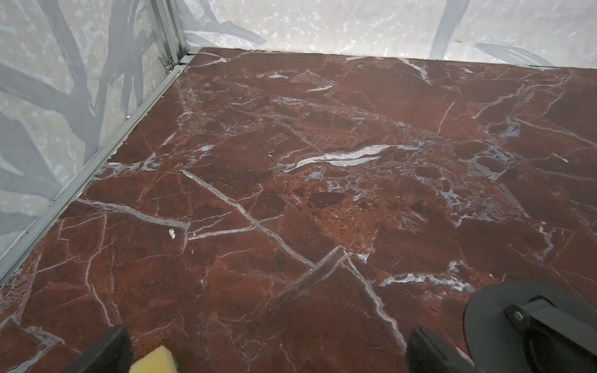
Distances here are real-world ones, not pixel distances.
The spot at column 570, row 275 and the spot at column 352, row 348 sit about 5.7 inches from each other.
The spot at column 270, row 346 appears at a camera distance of 6.2 inches.
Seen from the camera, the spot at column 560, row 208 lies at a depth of 8.9 inches.
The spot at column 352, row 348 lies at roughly 6.3 inches from the camera.
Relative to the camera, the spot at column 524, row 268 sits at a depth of 7.7 inches.
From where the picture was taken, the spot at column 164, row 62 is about 16.7 inches away.
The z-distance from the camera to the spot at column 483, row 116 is 11.7 inches.
